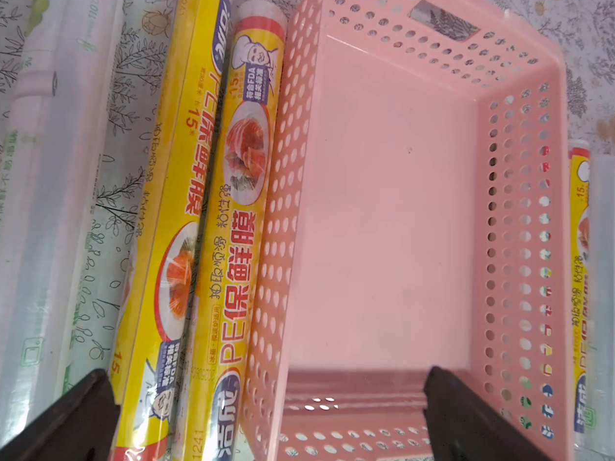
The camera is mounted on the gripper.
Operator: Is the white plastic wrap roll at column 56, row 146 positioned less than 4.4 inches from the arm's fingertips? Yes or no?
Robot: No
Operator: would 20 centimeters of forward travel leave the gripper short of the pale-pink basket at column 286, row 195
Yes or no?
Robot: No
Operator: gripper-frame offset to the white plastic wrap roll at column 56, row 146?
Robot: 4.6 inches to the left; 1.2 inches up; 4.2 inches forward
